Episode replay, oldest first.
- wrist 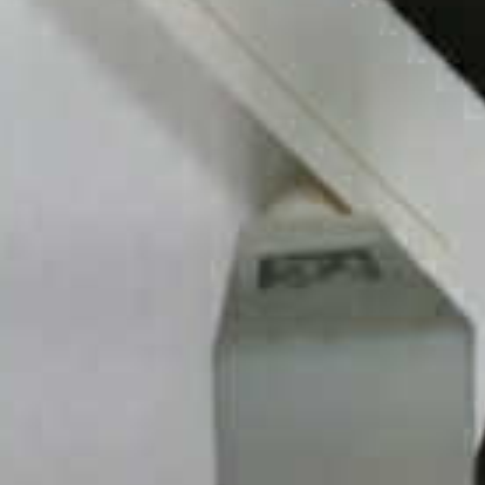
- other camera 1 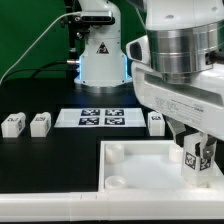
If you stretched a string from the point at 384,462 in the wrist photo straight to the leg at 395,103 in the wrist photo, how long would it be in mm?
75 mm.
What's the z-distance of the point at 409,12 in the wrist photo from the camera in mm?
150 mm.
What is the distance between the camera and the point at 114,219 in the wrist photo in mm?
157 mm.
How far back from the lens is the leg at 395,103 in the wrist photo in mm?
124 mm.
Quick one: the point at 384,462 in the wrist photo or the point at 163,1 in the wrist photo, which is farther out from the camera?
The point at 163,1 in the wrist photo.
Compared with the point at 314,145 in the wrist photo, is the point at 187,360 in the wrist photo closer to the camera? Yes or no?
No.
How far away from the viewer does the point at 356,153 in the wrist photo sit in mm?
125 mm.
